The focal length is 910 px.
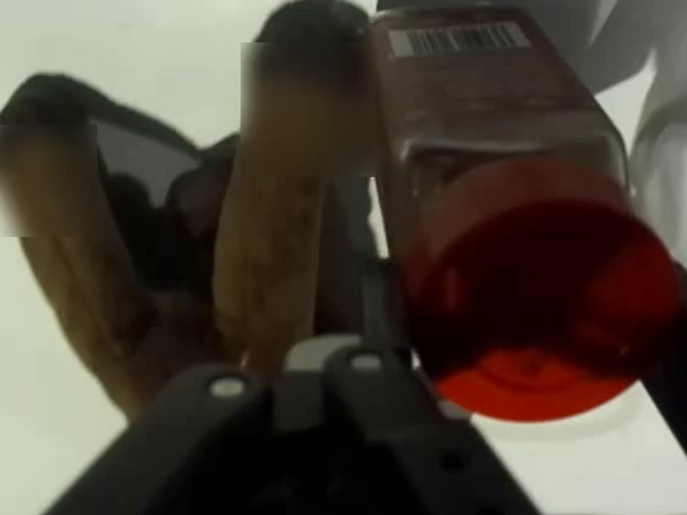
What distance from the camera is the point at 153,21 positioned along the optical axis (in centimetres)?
24.5

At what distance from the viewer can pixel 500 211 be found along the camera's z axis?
5.37 inches

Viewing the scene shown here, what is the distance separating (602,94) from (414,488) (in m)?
0.176

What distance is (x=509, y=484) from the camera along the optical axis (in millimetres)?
95

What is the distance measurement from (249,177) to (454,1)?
71 mm

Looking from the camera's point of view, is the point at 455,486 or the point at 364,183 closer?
the point at 455,486

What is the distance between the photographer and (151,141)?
0.882 ft

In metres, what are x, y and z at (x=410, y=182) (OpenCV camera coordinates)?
(0.012, -0.013, 0.158)

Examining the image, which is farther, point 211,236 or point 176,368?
point 211,236

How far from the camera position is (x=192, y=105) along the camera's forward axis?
26.0 centimetres

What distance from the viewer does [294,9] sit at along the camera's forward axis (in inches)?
9.40

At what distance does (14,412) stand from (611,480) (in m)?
0.222

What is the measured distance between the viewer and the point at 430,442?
10.1 cm

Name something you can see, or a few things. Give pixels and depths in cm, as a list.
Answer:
- red-capped container [494, 87]: 17.2 cm

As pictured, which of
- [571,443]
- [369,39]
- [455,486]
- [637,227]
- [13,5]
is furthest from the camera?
[571,443]

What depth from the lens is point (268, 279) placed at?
0.217 metres

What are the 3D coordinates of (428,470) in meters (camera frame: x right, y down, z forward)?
(0.009, 0.022, 0.096)

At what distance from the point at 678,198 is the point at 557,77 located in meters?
0.102
